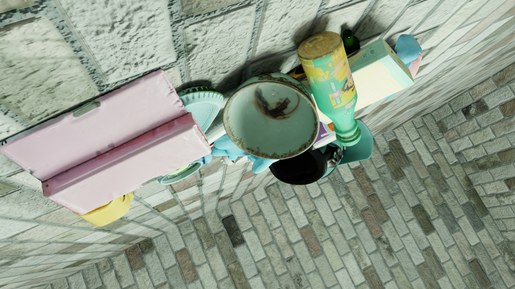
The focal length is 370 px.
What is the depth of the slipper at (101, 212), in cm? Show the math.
Opposite edges: (75, 213), (133, 192)
True size across the view ≈ 14.1 cm
Size in the image = sqrt((133 - 75)^2 + (213 - 192)^2) = 62 px
Distance from the camera = focal length * true size / size in the image = 370 * 14.1 / 62 = 84.1 cm
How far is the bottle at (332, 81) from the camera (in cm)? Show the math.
Opposite edges: (316, 33), (353, 145)
True size across the view ≈ 19.4 cm
Size in the image = sqrt((353 - 316)^2 + (145 - 33)^2) = 118 px
Distance from the camera = focal length * true size / size in the image = 370 * 19.4 / 118 = 60.8 cm
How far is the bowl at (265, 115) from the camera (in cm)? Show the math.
Opposite edges: (223, 117), (318, 117)
True size across the view ≈ 16.4 cm
Size in the image = 318 - 223 = 95 px
Distance from the camera = focal length * true size / size in the image = 370 * 16.4 / 95 = 63.9 cm
